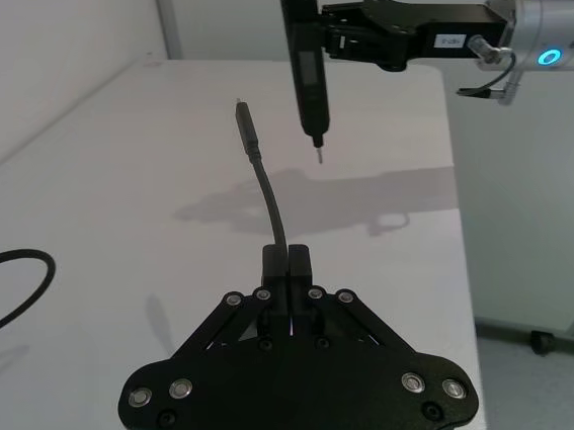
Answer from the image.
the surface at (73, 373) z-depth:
25.3 cm.
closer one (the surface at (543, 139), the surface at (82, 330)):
The surface at (82, 330).
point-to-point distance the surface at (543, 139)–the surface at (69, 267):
76.9 cm.
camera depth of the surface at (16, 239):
35.5 cm.
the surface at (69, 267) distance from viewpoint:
32.4 cm.
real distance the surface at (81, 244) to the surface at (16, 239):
6.8 cm.
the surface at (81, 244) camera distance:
34.5 cm.
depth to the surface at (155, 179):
41.3 cm.
